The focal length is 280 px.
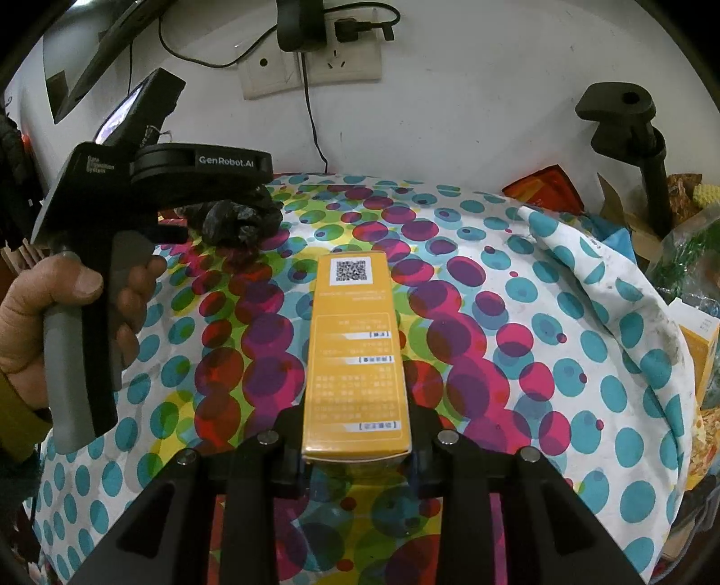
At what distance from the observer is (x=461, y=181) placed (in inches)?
10.18

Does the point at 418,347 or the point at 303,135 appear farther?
the point at 303,135

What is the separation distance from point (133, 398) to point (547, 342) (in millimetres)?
267

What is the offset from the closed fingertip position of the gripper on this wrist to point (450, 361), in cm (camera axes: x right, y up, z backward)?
(4.8, 1.0, -0.7)

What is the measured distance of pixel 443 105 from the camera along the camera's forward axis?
203mm

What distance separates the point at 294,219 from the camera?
24.3 cm

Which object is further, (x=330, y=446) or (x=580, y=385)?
(x=580, y=385)

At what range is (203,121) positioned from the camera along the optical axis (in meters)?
0.28

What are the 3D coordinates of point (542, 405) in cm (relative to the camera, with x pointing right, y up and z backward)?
(9.6, -4.8, -11.1)

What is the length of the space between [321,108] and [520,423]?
0.33m

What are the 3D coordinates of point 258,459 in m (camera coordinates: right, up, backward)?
(-0.026, -0.040, -0.064)

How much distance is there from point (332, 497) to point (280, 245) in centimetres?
18.8

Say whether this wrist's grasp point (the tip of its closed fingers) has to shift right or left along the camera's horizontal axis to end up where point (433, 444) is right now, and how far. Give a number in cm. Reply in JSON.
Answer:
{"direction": "right", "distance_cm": 2.2}

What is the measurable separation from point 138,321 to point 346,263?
118 millimetres

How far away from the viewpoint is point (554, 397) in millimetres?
113

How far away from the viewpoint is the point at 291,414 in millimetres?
86

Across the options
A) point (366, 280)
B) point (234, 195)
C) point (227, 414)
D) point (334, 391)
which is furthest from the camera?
point (234, 195)

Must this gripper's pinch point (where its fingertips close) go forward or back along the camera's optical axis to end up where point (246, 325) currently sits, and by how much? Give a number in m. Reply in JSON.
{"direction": "forward", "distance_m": 0.038}

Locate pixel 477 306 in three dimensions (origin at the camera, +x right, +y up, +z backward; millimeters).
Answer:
(75, 3, -157)

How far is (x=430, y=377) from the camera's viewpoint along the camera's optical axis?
13.2 centimetres

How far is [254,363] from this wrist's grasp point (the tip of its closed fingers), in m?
0.06

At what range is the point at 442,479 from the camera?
6.1 cm

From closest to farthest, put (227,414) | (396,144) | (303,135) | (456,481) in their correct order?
(456,481), (227,414), (396,144), (303,135)

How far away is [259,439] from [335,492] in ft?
0.18

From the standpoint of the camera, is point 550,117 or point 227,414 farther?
point 550,117

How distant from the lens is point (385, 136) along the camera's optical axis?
0.818 ft

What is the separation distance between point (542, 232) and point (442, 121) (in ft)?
0.49
